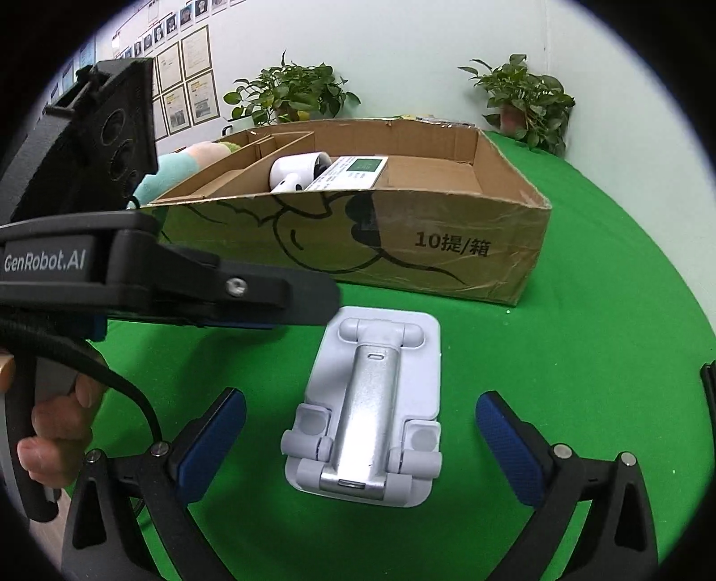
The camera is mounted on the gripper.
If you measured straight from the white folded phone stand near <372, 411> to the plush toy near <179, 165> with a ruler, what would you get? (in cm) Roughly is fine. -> About 30 centimetres.
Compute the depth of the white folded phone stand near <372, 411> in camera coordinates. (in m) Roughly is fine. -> About 0.11 metres.
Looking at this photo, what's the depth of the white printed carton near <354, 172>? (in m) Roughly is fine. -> About 0.25 metres.
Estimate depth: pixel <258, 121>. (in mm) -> About 779 millimetres.
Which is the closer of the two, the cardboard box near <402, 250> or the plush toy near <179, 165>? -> The cardboard box.
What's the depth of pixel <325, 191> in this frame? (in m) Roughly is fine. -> About 0.15 metres.
